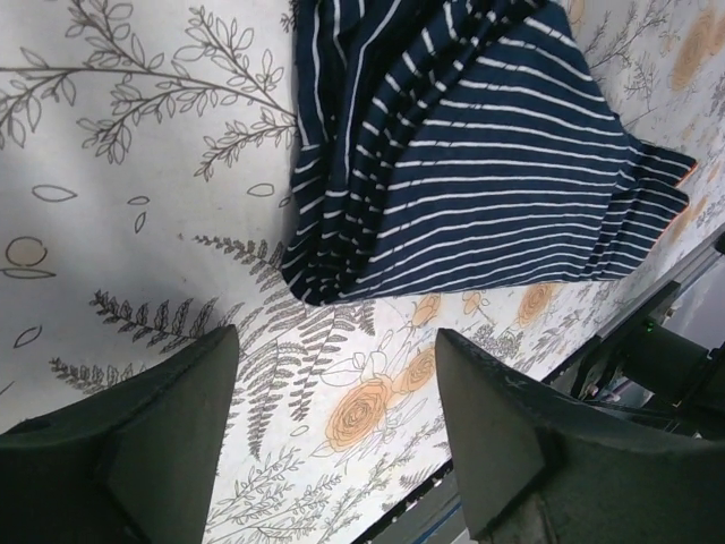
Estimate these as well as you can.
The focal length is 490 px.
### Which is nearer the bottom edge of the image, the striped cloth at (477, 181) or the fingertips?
the fingertips

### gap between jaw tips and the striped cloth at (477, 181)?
0.081 meters

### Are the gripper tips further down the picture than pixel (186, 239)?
yes

